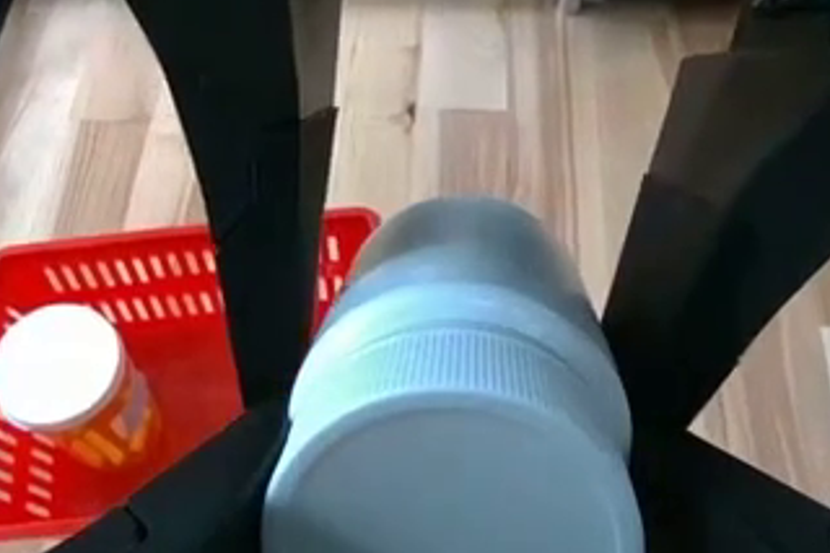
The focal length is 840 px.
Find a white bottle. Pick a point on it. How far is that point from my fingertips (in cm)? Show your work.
Where the fingertips would meet: pixel (464, 450), depth ≈ 11.0 cm
White bottle: pixel (455, 466), depth ≈ 7.3 cm
Forward = object depth - fingertip depth = 7.3 - 11.0 = -3.7 cm
Right of the fingertips ≈ -0.4 cm
Down from the fingertips ≈ -0.5 cm
Straight-line distance = √(forward² + right² + down²) = √((-3.7)² + (-0.4)² + (-0.5)²) = 3.8 cm
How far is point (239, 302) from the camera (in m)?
0.108
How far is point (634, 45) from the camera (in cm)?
43.5
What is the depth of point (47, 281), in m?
0.330
